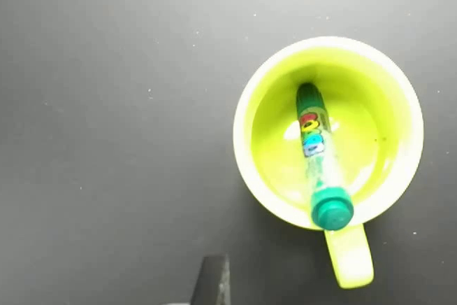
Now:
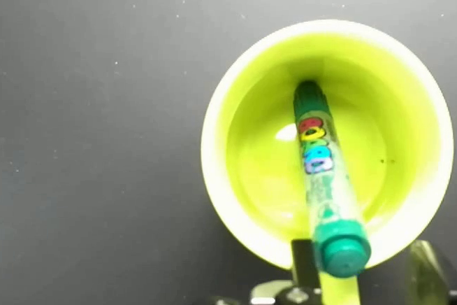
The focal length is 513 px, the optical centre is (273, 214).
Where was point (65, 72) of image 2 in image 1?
[109, 102]
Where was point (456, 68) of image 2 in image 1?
[427, 55]
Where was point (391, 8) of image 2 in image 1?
[367, 13]
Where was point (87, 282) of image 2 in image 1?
[148, 270]
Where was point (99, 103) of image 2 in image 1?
[140, 124]
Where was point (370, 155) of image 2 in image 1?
[365, 136]
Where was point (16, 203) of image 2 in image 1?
[83, 214]
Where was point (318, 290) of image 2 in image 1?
moved
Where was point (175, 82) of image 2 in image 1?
[199, 98]
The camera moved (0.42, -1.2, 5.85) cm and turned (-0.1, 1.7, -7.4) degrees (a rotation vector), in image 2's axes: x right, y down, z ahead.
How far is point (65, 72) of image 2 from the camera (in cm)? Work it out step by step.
Same point in image 1: (109, 102)
Lens distortion: small
Without the rotation = (109, 102) rotated by (0.1, -1.7, 7.4) degrees = (108, 79)
Parallax in x = 108 − 65 = 43 px
Pixels from centre = 108 − 273 = -165 px
Depth = (focal length × move right − pixels from centre × move ahead) ÷ parallax = (513 × 0.42 − (-165) × 5.85) ÷ 43 = (215.46 − (-965.25)) ÷ 43 = 1180.71 ÷ 43 = 27.5 cm
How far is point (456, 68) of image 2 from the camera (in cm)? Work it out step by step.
Same point in image 1: (427, 55)
Lens distortion: small
Without the rotation = (427, 55) rotated by (0.1, -1.7, 7.4) degrees = (430, 75)
Parallax in x = 430 − 456 = -26 px
Pixels from centre = 430 − 273 = 157 px
Depth = (focal length × move right − pixels from centre × move ahead) ÷ parallax = (513 × 0.42 − 157 × 5.85) ÷ (-26) = (215.46 − 918.45) ÷ (-26) = -702.99 ÷ (-26) = 27.0 cm
